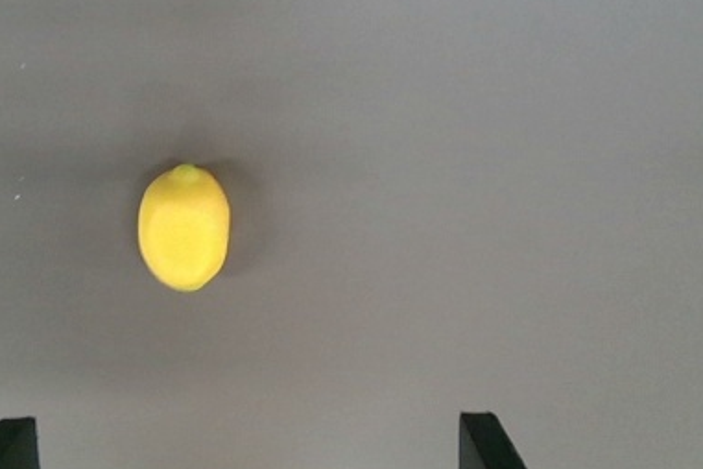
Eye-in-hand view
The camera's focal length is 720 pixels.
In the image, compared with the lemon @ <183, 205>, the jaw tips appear lower.
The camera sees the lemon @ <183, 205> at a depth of 0.473 m.
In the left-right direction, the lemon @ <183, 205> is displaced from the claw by 0.061 m to the left.
